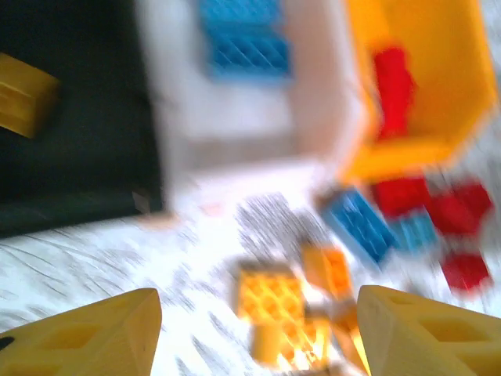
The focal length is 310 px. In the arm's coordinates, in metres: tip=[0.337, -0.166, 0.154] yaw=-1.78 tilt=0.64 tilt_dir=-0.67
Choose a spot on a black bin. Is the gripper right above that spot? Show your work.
Black bin: at (77, 164)
Going straight down, the gripper lands at: (198, 257)
Offset right in the picture ~ -0.081 m
Offset up in the picture ~ 0.066 m
Picture right, in the arm's axes = (cos(yaw), sin(yaw)) = (cos(-1.78), sin(-1.78)) = (-0.208, -0.978)
Picture up, in the arm's axes = (-sin(yaw), cos(yaw)) = (0.978, -0.208)
Move = offset right * picture right + offset up * picture up = -0.081 * (-0.208, -0.978) + 0.066 * (0.978, -0.208) = (0.081, 0.065) m
New position = tip + move = (0.337, -0.166) + (0.081, 0.065) = (0.418, -0.101) m
Length of the move = sqrt(0.081**2 + 0.065**2) = 0.104 m
Lined up (within 0.02 m)? 0.104 >= 0.02, so no
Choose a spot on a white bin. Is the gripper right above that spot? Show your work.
White bin: at (236, 132)
Going straight down, the gripper lands at: (198, 257)
Offset right in the picture ~ 0.029 m
Offset up in the picture ~ 0.095 m
Picture right, in the arm's axes = (cos(yaw), sin(yaw)) = (cos(-1.78), sin(-1.78)) = (-0.208, -0.978)
Picture up, in the arm's axes = (-sin(yaw), cos(yaw)) = (0.978, -0.208)
Move = offset right * picture right + offset up * picture up = 0.029 * (-0.208, -0.978) + 0.095 * (0.978, -0.208) = (0.087, -0.048) m
New position = tip + move = (0.337, -0.166) + (0.087, -0.048) = (0.424, -0.214) m
Length of the move = sqrt(0.087**2 + (-0.048)**2) = 0.099 m
Lined up (within 0.02 m)? 0.099 >= 0.02, so no
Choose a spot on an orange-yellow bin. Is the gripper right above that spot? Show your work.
Orange-yellow bin: at (439, 46)
Going straight down, the gripper lands at: (198, 257)
Offset right in the picture ~ 0.191 m
Offset up in the picture ~ 0.167 m
Picture right, in the arm's axes = (cos(yaw), sin(yaw)) = (cos(-1.78), sin(-1.78)) = (-0.208, -0.978)
Picture up, in the arm's axes = (-sin(yaw), cos(yaw)) = (0.978, -0.208)
Move = offset right * picture right + offset up * picture up = 0.191 * (-0.208, -0.978) + 0.167 * (0.978, -0.208) = (0.124, -0.222) m
New position = tip + move = (0.337, -0.166) + (0.124, -0.222) = (0.461, -0.388) m
Length of the move = sqrt(0.124**2 + (-0.222)**2) = 0.254 m
Lined up (within 0.02 m)? 0.254 >= 0.02, so no
